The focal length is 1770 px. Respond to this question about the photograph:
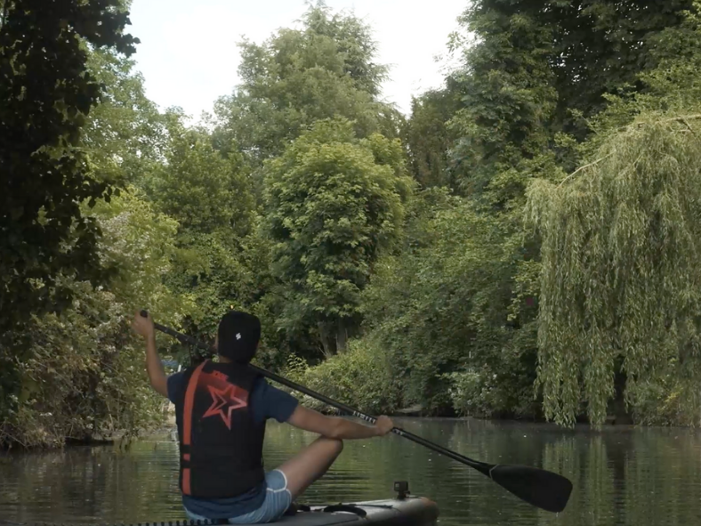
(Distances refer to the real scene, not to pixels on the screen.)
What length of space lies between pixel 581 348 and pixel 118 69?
25.1 meters

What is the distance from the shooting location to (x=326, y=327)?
4980 centimetres

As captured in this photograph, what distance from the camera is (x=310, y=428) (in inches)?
349

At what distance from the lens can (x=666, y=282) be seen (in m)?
23.9

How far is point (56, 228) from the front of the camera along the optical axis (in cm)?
1268

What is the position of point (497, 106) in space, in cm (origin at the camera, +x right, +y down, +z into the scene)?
(292, -310, 3505)

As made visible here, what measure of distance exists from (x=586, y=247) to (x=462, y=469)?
732cm

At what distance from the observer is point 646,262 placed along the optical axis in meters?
24.0

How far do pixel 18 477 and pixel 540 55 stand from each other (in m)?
21.3

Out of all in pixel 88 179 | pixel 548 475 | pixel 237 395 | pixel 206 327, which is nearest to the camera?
pixel 237 395

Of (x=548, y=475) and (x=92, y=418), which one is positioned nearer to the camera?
(x=548, y=475)

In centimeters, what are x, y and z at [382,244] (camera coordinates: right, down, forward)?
(90, -53, 5025)

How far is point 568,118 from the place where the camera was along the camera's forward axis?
119ft

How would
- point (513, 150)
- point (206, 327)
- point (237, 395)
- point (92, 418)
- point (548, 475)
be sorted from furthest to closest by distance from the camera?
1. point (206, 327)
2. point (513, 150)
3. point (92, 418)
4. point (548, 475)
5. point (237, 395)

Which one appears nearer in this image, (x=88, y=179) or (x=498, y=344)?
(x=88, y=179)

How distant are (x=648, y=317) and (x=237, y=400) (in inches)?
630

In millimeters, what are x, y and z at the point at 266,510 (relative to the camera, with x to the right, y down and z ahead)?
(-439, 1293, 9247)

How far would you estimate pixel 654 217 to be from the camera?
23917mm

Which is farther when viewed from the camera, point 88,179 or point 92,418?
point 92,418

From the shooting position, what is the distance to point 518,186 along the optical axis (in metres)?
35.2

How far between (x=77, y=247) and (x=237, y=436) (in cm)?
431

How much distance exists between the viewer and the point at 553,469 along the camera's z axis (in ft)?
56.6

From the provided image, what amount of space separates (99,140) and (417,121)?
12.6 metres
